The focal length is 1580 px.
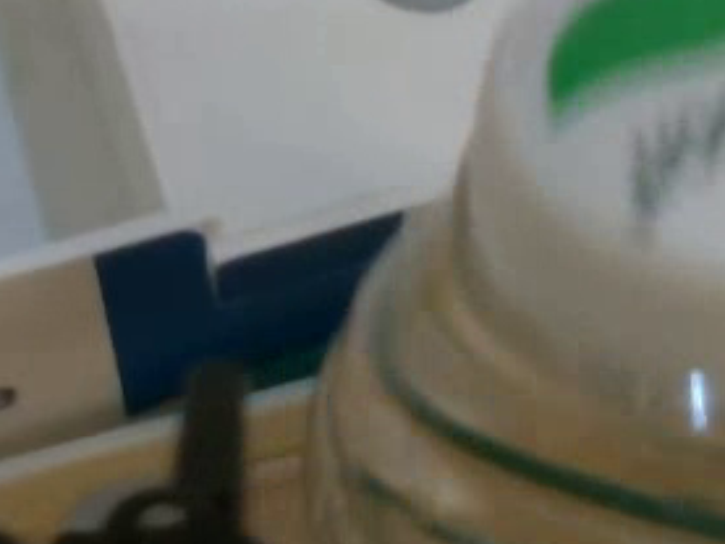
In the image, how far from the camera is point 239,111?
0.243 m

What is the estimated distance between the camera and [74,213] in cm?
31.6

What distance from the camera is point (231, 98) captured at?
243mm

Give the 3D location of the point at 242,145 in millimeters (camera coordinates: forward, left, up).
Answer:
(240, 18, 19)

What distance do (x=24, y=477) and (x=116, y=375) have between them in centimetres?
2.4

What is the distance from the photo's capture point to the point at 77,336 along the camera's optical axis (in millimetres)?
249

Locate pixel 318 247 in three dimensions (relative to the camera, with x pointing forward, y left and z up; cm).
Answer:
(24.0, 0.7, 0.4)

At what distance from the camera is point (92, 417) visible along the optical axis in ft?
0.919

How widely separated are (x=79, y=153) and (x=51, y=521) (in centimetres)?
8.0

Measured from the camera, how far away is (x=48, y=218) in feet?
1.036

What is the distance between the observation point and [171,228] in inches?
9.03

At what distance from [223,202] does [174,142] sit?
0.013m

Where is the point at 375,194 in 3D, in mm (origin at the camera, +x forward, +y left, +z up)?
(238, -2, 12)

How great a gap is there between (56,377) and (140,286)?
3.0 centimetres

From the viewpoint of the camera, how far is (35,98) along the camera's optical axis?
1.075 ft

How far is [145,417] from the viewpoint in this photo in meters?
0.285
